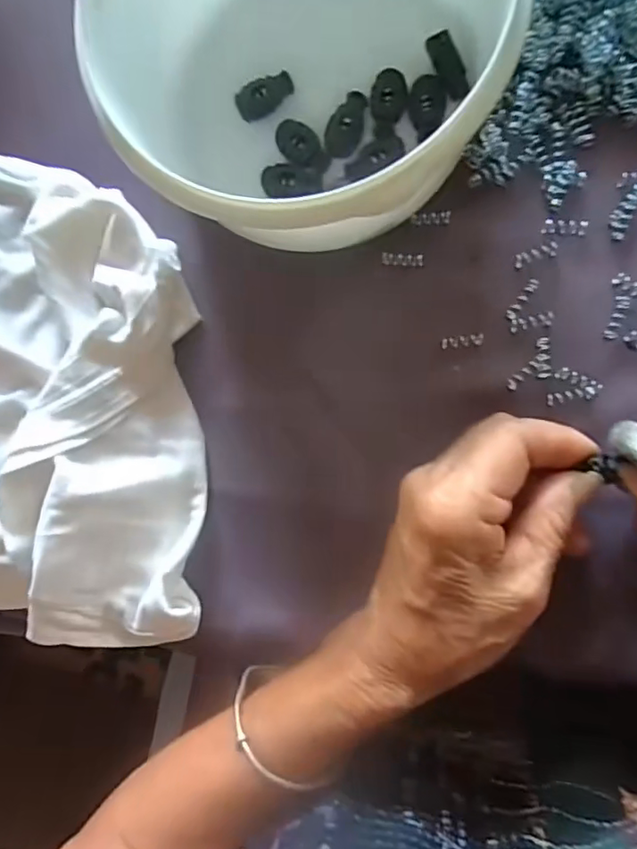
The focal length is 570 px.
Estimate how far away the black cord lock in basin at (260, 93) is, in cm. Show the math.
Edge pixels: (237, 109), (292, 81)
True size ≈ 2.9 cm
Size in the image = sqrt((292 - 237)^2 + (109 - 81)^2) = 62 px
Distance from the camera = focal length * true size / size in the image = 570 * 2.9 / 62 = 26.7 cm
